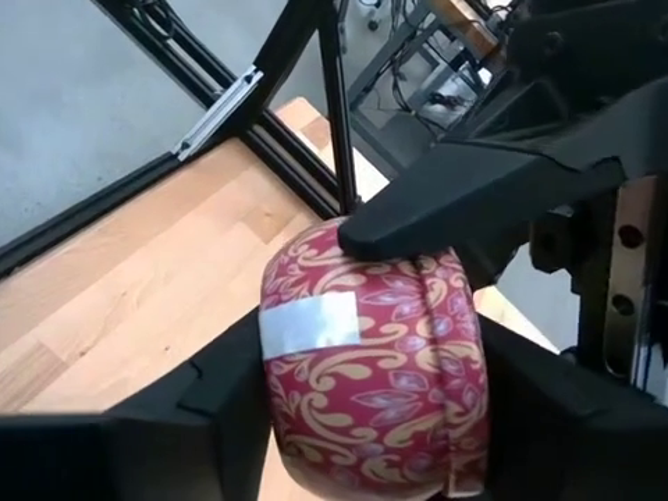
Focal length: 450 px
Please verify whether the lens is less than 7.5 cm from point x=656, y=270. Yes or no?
No
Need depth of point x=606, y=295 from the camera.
12.5 cm
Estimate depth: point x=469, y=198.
7.6 cm
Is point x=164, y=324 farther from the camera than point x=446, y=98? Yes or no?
No
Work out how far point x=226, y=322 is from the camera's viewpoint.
49.6 cm
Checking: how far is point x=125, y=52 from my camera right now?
173.9 cm
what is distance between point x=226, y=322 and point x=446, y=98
192.6 cm
